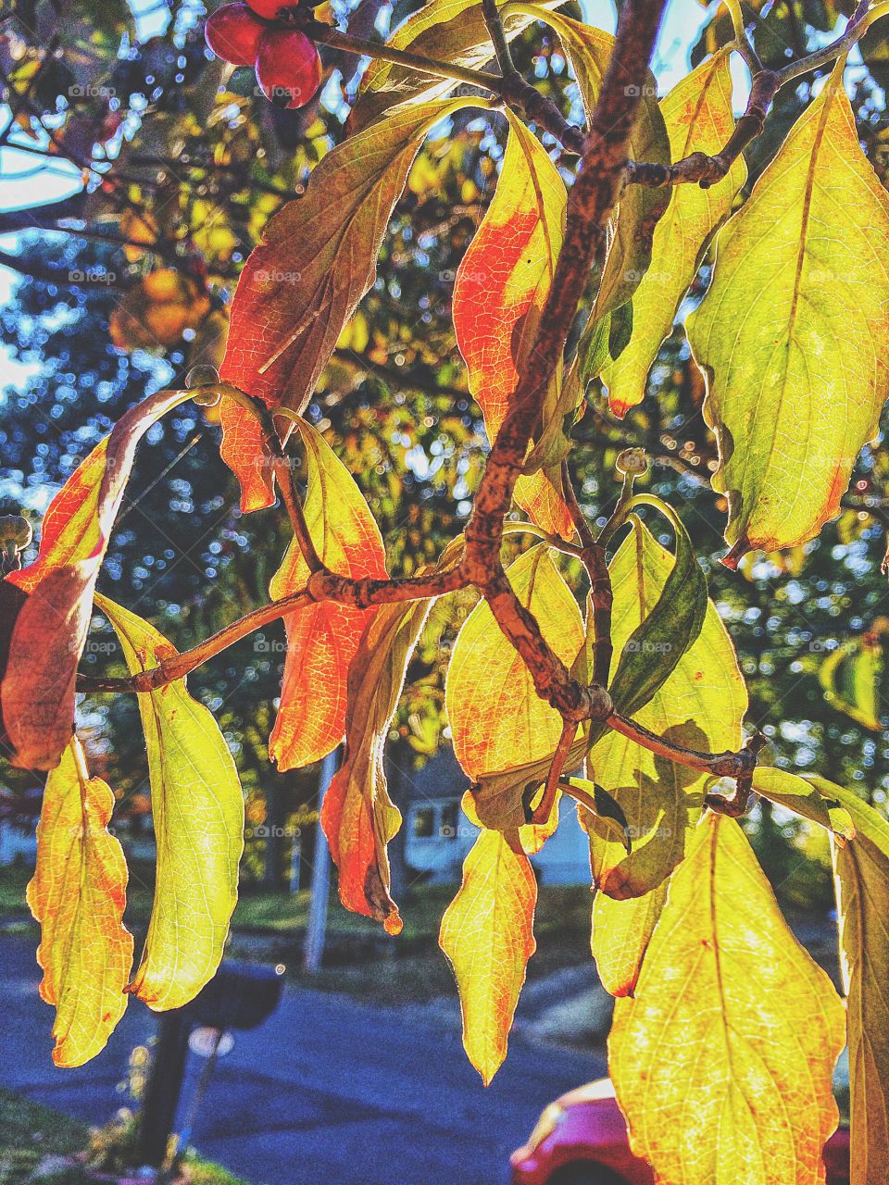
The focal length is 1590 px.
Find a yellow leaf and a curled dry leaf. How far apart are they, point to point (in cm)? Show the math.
Yellow leaf: pixel (181, 828), depth ≈ 30.5 cm
Curled dry leaf: pixel (513, 303), depth ≈ 29.4 cm
Difference in the image plane ≈ 11.7 cm
Depth difference = 30.5 - 29.4 = 1.1 cm
Distance = √(difference in the image plane² + depth difference²) = √(11.7² + 1.1²) = 11.8 cm
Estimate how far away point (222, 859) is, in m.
0.30
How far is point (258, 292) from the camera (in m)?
0.29
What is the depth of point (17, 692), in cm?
23.0
